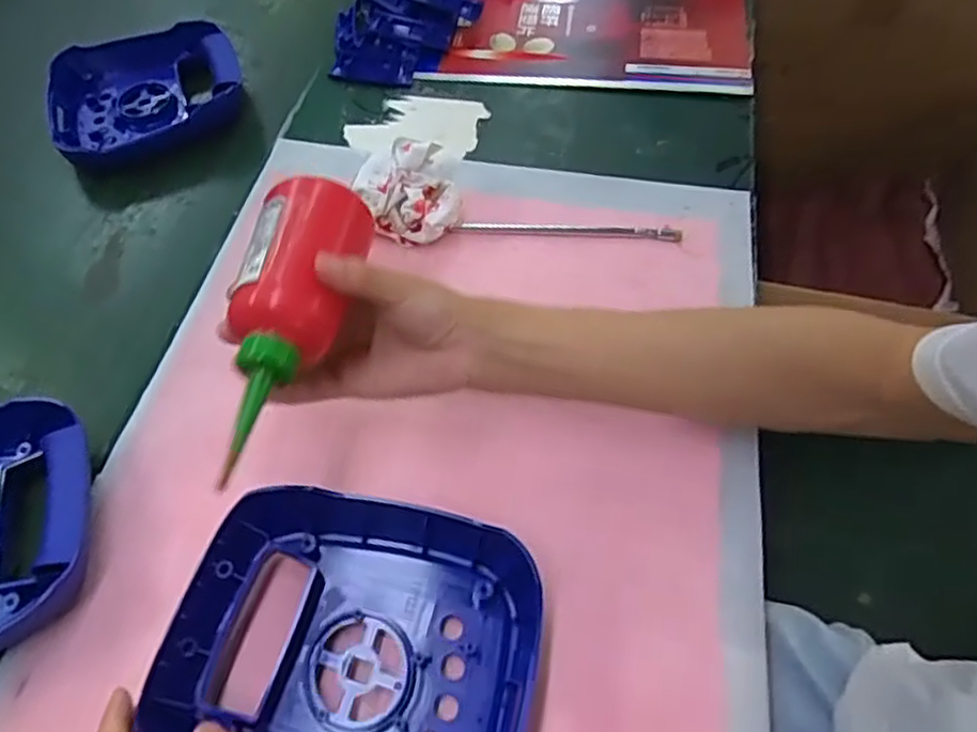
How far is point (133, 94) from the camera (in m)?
0.673
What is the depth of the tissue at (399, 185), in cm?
55.5
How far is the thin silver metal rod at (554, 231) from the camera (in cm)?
55.8
